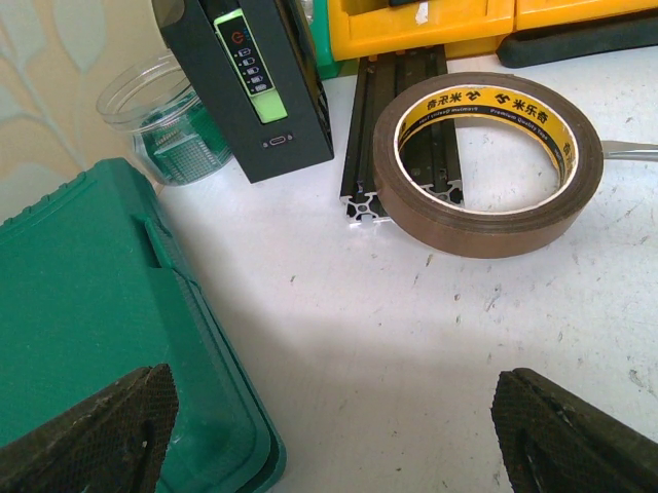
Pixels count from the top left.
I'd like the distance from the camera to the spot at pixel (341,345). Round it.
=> 0.17 m
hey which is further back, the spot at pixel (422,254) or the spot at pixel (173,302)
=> the spot at pixel (422,254)
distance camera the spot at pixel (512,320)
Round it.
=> 0.15 m
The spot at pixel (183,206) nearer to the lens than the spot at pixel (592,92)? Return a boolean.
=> false
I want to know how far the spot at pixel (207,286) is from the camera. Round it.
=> 0.21 m
